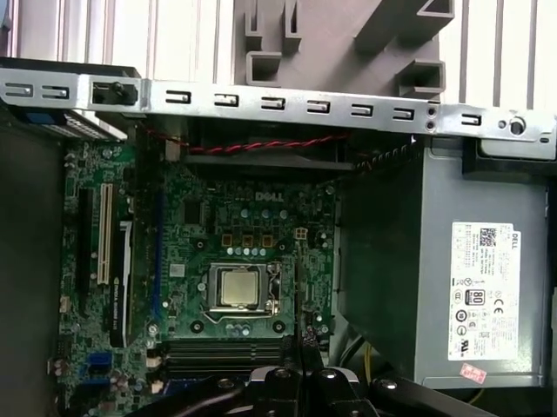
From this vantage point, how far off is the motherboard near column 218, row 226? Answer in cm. ~31.6 centimetres
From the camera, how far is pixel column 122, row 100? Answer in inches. ~6.2 inches
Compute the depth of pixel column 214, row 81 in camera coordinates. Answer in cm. ~32.8 centimetres
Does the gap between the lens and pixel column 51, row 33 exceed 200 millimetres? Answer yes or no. yes
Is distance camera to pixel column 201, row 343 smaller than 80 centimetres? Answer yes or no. yes
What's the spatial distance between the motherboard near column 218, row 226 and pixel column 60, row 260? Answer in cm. ~14.1 centimetres
